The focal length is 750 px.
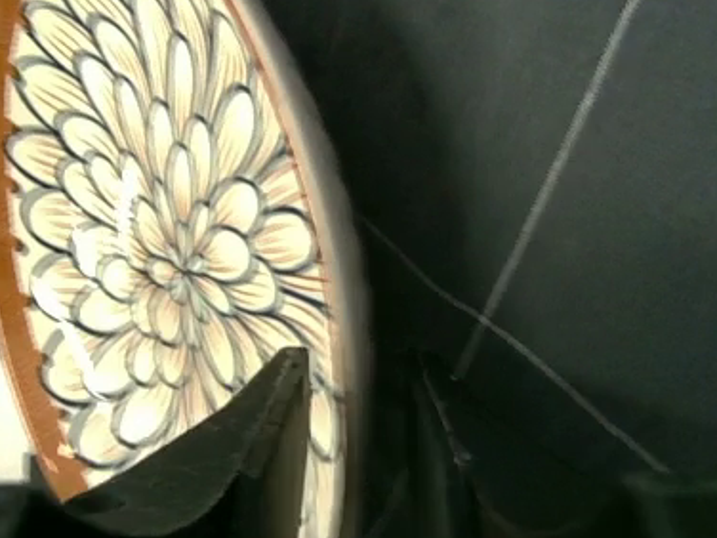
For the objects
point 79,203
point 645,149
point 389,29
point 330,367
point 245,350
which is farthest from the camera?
point 79,203

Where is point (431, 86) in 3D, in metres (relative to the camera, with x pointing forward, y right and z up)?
(0.139, 0.014, 0.034)

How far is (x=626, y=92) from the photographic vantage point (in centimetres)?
11.1

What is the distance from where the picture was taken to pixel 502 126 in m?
0.129

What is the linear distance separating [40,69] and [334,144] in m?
0.122

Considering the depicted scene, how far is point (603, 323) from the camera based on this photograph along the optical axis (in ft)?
0.402

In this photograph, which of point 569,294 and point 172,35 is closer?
point 569,294

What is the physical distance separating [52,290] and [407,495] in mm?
161

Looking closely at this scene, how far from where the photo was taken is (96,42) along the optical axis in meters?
0.214

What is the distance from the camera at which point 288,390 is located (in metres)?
0.119

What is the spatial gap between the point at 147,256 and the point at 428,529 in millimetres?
148

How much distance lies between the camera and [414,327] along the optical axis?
156 mm

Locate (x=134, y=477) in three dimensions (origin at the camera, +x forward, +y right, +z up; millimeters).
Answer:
(84, -25, -23)

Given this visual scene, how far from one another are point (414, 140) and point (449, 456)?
74 millimetres

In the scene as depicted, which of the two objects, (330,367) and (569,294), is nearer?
(569,294)

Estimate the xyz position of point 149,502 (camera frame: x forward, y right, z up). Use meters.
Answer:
(0.073, -0.020, -0.023)

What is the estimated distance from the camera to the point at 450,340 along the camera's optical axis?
0.149 metres

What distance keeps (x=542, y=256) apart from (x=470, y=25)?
0.137 ft

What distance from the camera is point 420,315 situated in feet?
0.504

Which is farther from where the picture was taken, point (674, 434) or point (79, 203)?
point (79, 203)

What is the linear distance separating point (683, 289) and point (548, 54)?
4.2 centimetres

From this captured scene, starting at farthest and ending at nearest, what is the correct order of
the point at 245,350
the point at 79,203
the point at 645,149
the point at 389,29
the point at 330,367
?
the point at 79,203 → the point at 245,350 → the point at 330,367 → the point at 389,29 → the point at 645,149

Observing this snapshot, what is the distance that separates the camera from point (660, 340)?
116 millimetres
